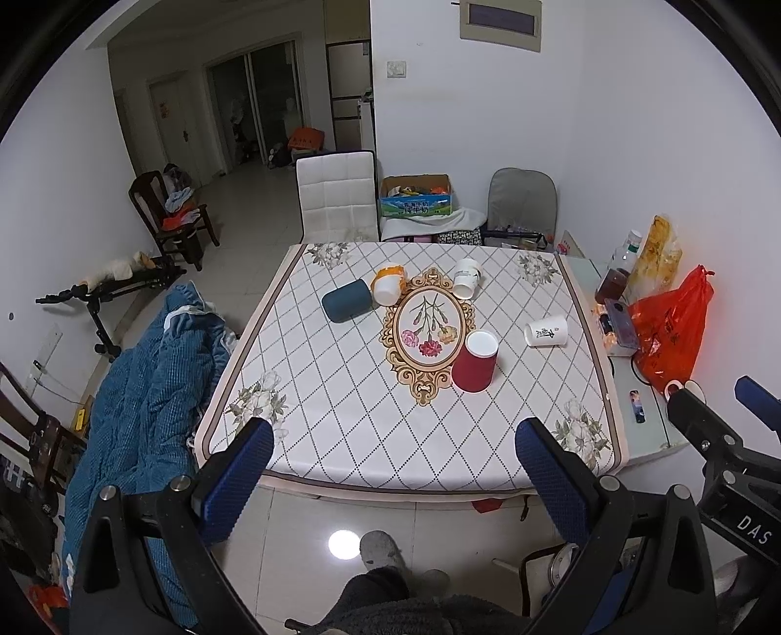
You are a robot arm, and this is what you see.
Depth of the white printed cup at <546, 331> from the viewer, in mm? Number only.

564

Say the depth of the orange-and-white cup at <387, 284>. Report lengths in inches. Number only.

25.9

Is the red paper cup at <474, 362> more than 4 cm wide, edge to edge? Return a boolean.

True

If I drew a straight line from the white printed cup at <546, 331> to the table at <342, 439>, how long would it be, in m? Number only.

0.457

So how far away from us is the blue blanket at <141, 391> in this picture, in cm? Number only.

83.2

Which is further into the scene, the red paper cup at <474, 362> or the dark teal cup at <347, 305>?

dark teal cup

